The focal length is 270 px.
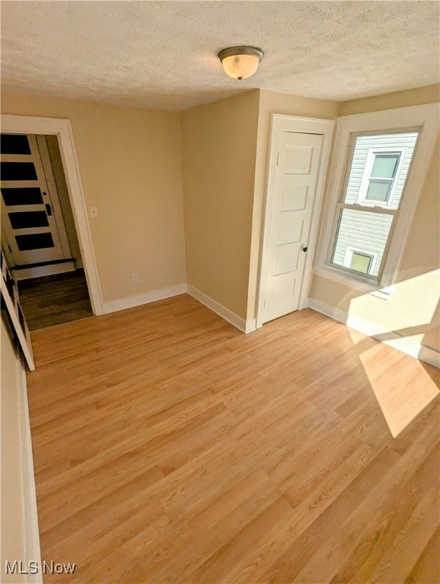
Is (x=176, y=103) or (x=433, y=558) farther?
(x=176, y=103)

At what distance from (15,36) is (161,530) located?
2.54 meters

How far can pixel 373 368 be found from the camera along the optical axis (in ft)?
8.43

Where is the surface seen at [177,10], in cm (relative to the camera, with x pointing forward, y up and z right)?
(103, 108, -16)

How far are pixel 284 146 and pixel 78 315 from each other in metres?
3.05

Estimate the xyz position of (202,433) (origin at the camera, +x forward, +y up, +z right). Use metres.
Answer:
(1.93, -1.02, -0.12)

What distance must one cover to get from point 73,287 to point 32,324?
1065 mm

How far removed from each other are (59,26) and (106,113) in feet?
6.05

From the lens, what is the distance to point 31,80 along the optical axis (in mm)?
1962

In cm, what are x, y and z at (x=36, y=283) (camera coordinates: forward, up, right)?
(427, 14, -292)

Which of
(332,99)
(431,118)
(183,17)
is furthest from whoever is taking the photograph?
(332,99)

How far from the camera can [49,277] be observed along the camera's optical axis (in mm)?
4512

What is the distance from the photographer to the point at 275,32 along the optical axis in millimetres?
1211

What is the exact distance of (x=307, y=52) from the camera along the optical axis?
1.44 meters

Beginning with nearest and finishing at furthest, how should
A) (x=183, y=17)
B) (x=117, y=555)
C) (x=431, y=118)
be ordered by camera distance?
(x=183, y=17) → (x=117, y=555) → (x=431, y=118)

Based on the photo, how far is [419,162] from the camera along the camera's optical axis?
7.51ft

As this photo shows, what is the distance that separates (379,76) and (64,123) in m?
2.73

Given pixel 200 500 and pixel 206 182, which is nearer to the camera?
pixel 200 500

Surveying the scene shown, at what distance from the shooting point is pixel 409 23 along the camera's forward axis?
1.15 metres

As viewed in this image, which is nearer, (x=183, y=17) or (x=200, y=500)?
(x=183, y=17)

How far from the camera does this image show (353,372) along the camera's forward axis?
252cm

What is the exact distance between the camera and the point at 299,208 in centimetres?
292

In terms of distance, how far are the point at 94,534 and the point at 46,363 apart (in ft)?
5.47
